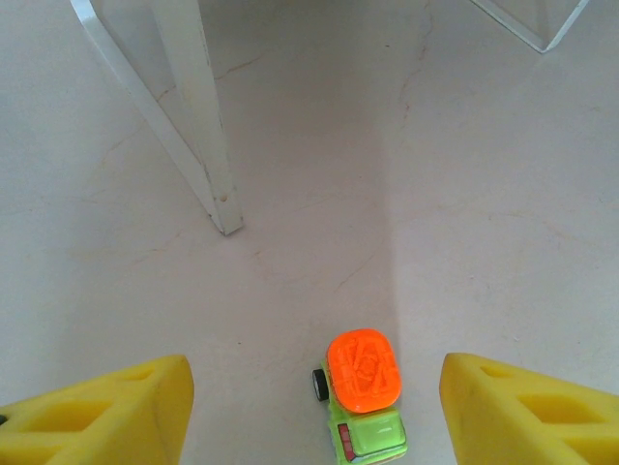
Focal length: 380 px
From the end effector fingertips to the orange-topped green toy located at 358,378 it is 5 cm.
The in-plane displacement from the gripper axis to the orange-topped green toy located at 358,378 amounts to 2 cm right and 4 cm down.
